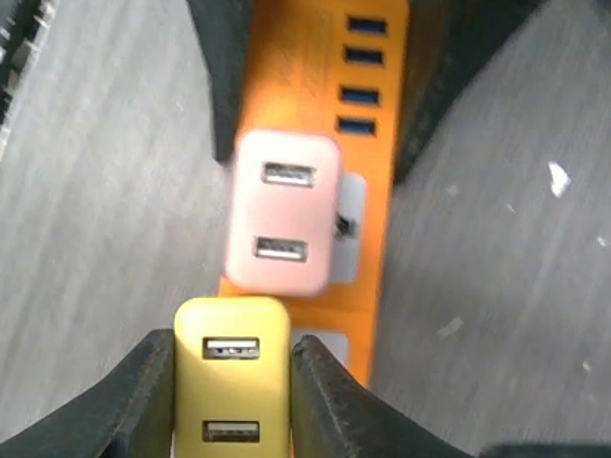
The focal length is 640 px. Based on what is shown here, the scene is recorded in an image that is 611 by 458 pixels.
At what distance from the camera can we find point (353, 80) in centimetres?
20.1

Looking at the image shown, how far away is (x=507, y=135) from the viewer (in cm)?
23.5

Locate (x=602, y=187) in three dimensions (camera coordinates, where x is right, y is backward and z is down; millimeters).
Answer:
(104, -237, -14)

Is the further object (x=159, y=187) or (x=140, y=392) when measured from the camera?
(x=159, y=187)

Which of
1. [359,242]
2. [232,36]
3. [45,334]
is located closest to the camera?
[232,36]

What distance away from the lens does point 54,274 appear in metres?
0.22

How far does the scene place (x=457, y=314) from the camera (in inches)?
9.17

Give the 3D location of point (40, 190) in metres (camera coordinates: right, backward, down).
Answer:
(-0.096, -0.225, -0.014)

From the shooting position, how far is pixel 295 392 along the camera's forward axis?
0.399ft

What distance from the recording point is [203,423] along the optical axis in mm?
134

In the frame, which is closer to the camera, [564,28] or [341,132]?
[341,132]

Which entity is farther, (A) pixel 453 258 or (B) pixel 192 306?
(A) pixel 453 258

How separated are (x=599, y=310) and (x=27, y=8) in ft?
0.76

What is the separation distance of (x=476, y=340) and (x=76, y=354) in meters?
0.14

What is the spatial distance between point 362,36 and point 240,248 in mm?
86

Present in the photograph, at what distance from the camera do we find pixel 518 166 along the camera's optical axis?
235 millimetres

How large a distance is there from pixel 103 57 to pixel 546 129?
15.9 cm

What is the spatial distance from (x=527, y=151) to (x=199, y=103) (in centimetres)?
11.7

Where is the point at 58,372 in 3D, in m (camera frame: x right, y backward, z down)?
(-0.090, -0.223, 0.052)

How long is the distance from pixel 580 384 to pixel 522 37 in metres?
0.12

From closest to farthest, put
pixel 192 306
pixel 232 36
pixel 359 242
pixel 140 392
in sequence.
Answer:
pixel 140 392 < pixel 192 306 < pixel 232 36 < pixel 359 242

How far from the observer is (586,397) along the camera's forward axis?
9.25 inches

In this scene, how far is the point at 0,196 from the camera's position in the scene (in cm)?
22.4
